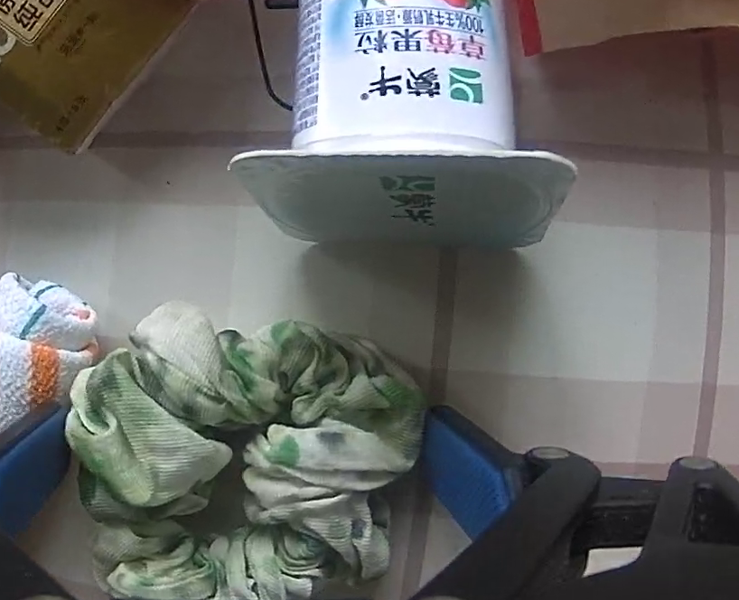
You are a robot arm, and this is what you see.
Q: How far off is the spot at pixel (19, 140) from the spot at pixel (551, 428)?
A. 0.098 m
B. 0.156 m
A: B. 0.156 m
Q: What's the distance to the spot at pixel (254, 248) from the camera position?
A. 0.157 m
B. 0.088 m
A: A. 0.157 m
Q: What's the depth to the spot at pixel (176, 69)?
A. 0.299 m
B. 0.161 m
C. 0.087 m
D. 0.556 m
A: B. 0.161 m
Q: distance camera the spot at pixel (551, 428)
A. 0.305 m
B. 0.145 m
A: B. 0.145 m
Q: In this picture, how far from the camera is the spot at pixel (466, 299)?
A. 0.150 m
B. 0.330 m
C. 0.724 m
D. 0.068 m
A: A. 0.150 m
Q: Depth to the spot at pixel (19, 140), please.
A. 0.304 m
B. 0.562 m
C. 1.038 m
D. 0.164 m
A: D. 0.164 m
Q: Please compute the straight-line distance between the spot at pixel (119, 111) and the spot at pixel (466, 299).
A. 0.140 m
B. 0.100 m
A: B. 0.100 m
